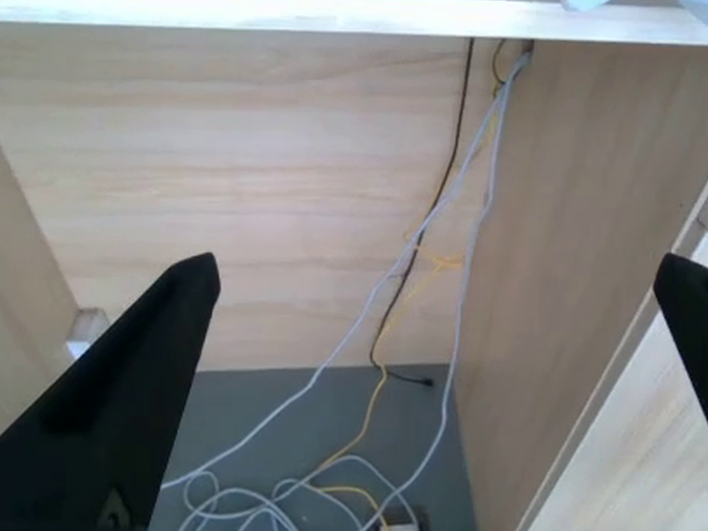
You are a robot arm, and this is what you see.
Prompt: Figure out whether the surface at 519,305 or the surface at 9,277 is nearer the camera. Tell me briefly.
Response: The surface at 519,305 is closer to the camera.

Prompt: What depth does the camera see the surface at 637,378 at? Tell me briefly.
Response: Estimated at 52.6 cm.

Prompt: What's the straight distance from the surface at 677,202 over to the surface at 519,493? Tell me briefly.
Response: My estimate is 52.7 cm.

